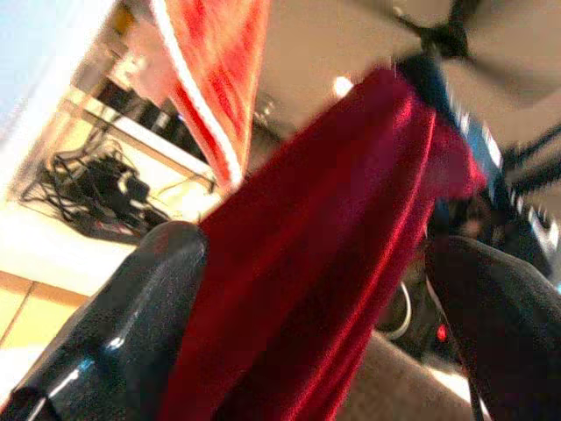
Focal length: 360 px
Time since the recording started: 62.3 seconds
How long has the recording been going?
62.3 seconds
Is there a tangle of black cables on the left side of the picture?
Yes, a tangle of black cables is there.
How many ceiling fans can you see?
There is one ceiling fan.
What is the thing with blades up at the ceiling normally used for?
Moving air to cool a room
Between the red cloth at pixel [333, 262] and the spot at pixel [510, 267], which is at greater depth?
The red cloth at pixel [333, 262].
